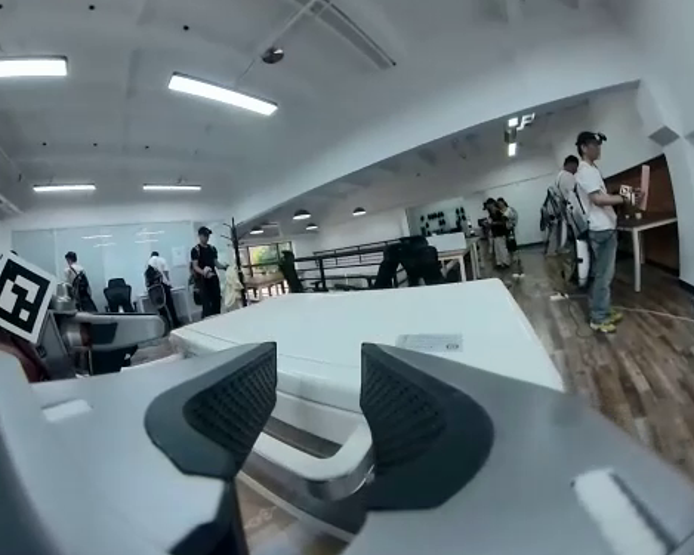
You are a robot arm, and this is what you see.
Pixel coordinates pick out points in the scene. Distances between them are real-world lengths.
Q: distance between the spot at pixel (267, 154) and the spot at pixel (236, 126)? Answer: about 0.94m
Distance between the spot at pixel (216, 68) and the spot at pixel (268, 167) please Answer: about 2.37m
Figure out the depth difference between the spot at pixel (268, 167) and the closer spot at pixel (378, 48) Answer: about 2.32m
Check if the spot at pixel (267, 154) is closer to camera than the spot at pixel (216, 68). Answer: nope
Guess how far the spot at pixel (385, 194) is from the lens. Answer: about 4.93m
